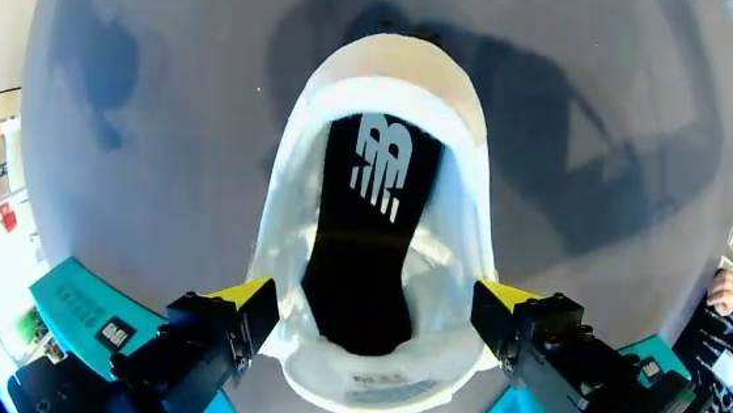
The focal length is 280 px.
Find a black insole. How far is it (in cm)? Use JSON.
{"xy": [382, 161], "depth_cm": 14.2}
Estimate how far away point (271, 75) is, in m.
0.174
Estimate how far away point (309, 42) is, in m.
0.167
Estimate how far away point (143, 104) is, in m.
0.182
